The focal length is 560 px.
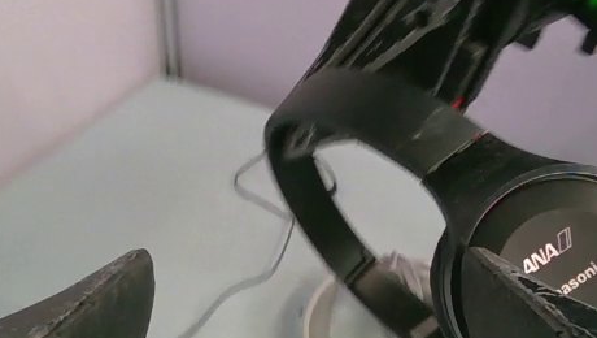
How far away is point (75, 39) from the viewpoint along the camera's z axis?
828 millimetres

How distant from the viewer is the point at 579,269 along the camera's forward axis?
0.155 meters

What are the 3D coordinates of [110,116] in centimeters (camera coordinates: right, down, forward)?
(-30.2, -8.4, 91.4)

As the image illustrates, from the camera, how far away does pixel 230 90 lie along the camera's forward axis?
104.8 cm

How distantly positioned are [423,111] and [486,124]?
74.9cm

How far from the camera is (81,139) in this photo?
857 mm

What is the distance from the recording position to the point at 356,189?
0.808 meters

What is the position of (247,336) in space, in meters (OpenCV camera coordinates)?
(-0.055, 0.181, 0.601)

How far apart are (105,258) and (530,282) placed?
63.3 cm

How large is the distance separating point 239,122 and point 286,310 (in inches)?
15.10

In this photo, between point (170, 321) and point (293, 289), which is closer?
point (170, 321)

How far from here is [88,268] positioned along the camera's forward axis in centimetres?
65.9

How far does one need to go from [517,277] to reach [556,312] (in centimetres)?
2.1

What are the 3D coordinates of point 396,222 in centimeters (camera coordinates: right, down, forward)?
(13.4, 7.4, 75.7)

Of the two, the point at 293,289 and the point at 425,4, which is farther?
the point at 293,289

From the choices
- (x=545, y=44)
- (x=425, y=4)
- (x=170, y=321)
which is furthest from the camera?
(x=545, y=44)

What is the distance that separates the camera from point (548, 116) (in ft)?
2.689

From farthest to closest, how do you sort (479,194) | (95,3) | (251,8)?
(251,8) → (95,3) → (479,194)

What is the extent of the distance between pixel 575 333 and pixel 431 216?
27.68 inches

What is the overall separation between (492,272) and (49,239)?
0.671 metres

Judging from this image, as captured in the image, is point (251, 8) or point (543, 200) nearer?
point (543, 200)

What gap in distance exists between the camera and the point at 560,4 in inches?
11.80

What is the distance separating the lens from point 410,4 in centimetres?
23.5
